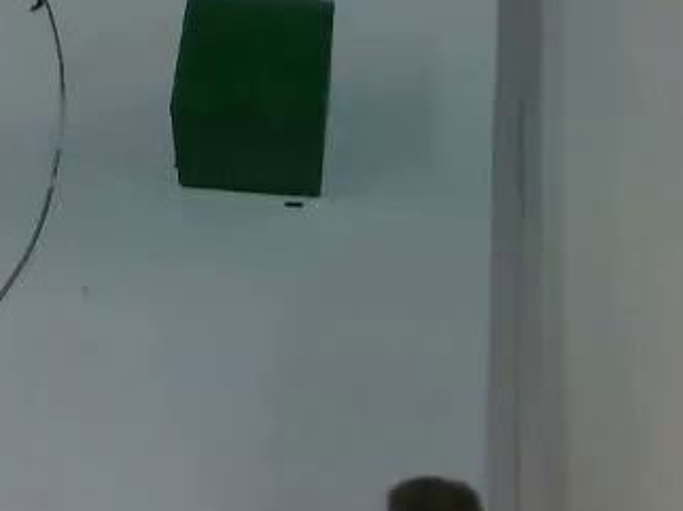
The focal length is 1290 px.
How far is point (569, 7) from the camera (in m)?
0.500
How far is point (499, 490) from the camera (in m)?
0.397
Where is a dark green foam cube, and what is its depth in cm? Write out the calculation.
Location: (257, 92)
Edge pixels: (171, 87), (328, 99)
Size in the image = √((328 − 171)² + (99 − 87)²) = 157 px
Actual size ≈ 5.1 cm
Distance = focal length × actual size ÷ size in the image = 1290 × 5.1 ÷ 157 = 41.9 cm
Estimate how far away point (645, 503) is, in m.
0.397
